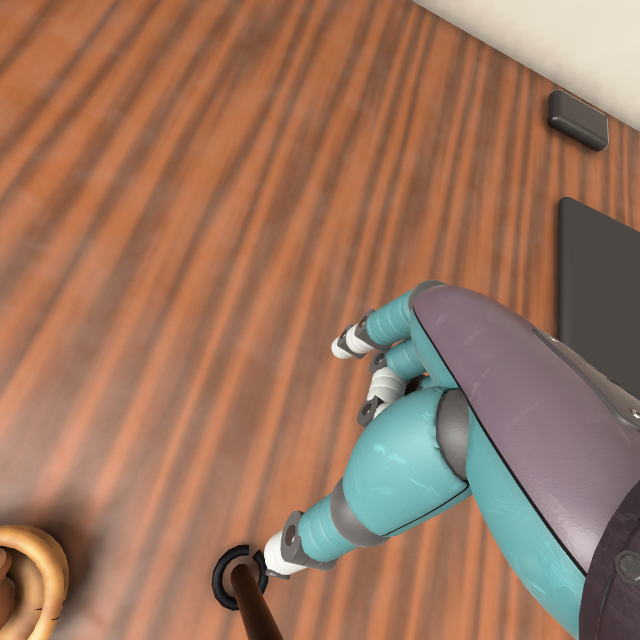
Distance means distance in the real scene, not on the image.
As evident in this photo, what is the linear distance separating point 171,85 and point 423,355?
421 millimetres

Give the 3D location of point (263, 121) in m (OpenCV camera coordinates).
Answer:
(-0.062, -0.218, 0.421)

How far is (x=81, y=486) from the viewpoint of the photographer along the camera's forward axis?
10.96 inches

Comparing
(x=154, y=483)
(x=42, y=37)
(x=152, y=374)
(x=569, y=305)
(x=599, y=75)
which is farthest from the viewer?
(x=599, y=75)

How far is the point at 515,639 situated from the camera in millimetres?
347

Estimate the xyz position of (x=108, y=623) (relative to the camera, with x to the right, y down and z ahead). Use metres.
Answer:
(-0.144, 0.207, 0.262)

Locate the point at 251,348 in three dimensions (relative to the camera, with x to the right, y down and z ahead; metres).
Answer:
(-0.062, 0.026, 0.346)

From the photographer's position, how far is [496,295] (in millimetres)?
457

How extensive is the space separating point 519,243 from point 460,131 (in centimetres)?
17.2

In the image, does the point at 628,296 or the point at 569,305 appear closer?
the point at 569,305

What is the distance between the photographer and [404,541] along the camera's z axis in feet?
1.117

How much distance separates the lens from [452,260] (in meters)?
0.450

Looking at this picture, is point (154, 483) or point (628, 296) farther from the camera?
point (628, 296)

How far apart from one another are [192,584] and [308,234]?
317 mm

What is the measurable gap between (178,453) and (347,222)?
280 millimetres

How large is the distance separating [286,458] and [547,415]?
0.926 feet

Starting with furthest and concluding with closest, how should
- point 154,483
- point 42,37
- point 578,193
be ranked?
point 578,193, point 42,37, point 154,483

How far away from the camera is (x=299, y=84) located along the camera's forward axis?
453 millimetres

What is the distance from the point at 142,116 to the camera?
377 millimetres

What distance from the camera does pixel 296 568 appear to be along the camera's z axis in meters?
0.143

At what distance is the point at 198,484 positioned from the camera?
0.992ft

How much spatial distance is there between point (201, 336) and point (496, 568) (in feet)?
1.141

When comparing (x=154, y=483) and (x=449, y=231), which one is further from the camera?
(x=449, y=231)
